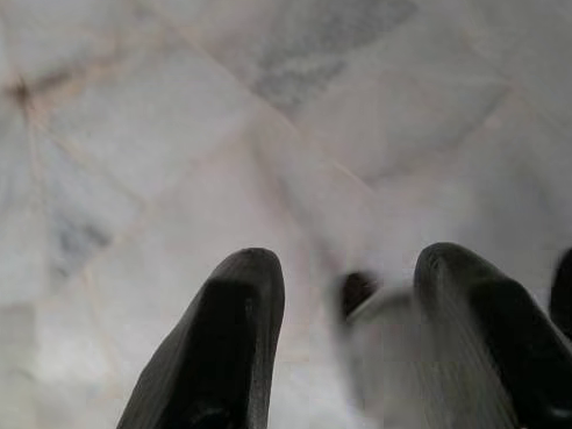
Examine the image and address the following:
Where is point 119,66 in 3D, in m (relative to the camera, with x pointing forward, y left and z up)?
(0.739, 0.253, 0.224)

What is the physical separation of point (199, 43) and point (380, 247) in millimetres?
403

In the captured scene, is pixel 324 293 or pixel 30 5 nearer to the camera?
pixel 324 293

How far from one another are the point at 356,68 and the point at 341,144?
0.11m

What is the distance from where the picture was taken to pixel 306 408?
64.9 centimetres

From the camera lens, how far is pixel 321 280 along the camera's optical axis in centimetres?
66.5

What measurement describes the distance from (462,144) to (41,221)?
62.9cm

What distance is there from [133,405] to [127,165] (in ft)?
2.23

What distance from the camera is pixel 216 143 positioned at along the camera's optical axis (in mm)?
699

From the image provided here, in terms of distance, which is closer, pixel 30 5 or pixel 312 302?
pixel 312 302

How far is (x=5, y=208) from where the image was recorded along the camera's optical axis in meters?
0.73

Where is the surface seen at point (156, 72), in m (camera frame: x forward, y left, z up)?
(0.724, 0.193, 0.212)

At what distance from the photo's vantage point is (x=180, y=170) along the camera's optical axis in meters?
0.70

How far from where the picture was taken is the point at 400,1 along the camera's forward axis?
68.6 centimetres

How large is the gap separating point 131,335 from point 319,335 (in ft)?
0.90

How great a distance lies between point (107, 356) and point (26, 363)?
0.414ft

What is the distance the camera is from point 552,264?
2.073 feet

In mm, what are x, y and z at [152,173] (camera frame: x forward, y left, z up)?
(708, 195, 59)

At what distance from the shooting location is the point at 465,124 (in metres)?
0.66

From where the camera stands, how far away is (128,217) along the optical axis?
0.71 meters
